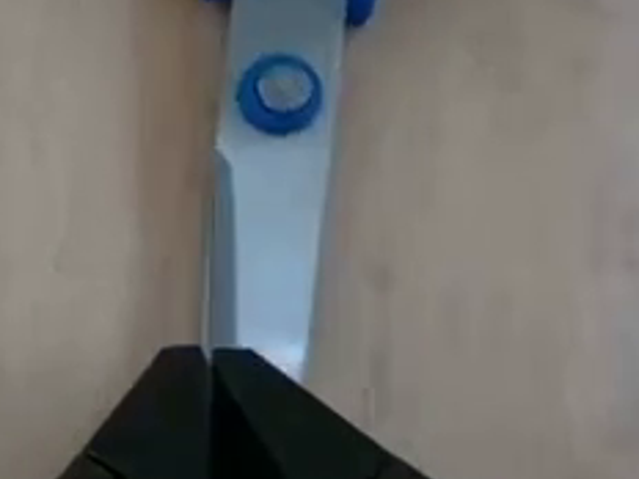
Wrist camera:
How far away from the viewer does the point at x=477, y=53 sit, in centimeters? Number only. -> 13.3
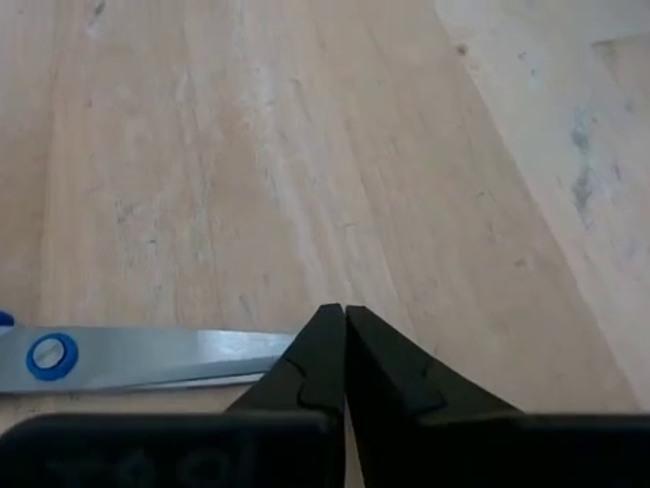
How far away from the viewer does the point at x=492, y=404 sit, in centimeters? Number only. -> 6.2
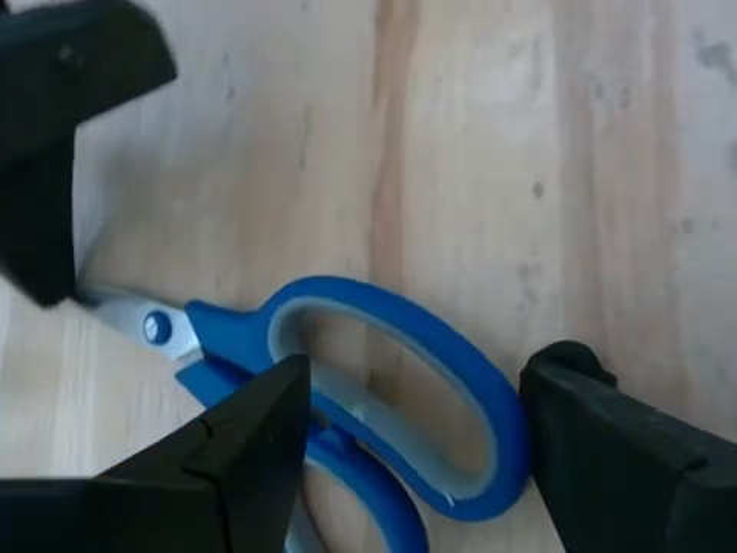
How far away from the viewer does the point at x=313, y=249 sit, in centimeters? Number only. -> 13.3
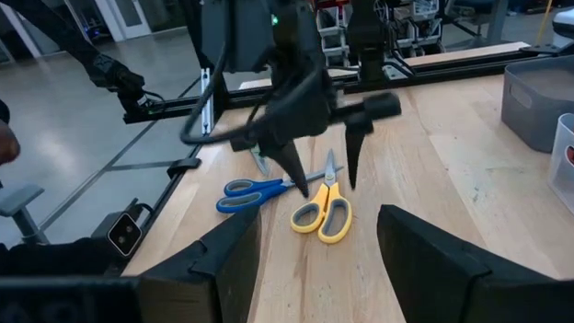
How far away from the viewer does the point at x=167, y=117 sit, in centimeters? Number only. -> 74.3
